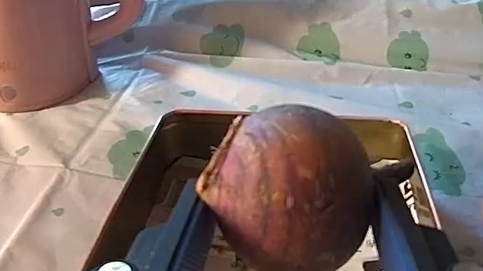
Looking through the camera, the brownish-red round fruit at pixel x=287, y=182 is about 3.9 inches away.
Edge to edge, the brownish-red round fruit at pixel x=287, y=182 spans 1.7 inches.
